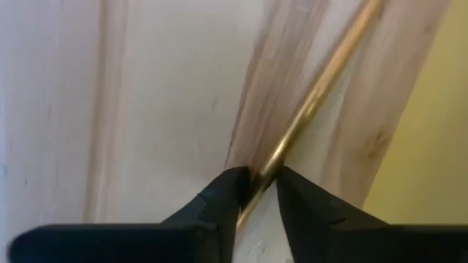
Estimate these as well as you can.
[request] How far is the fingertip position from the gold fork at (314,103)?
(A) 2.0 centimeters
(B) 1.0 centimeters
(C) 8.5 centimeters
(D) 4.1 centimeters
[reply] D
